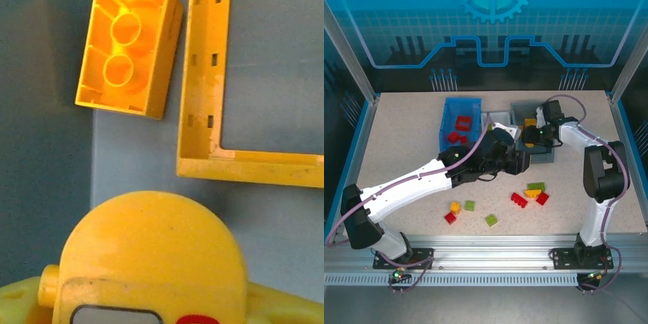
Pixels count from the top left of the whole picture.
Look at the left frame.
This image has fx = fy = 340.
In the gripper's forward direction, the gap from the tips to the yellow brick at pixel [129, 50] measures 0.076 m.
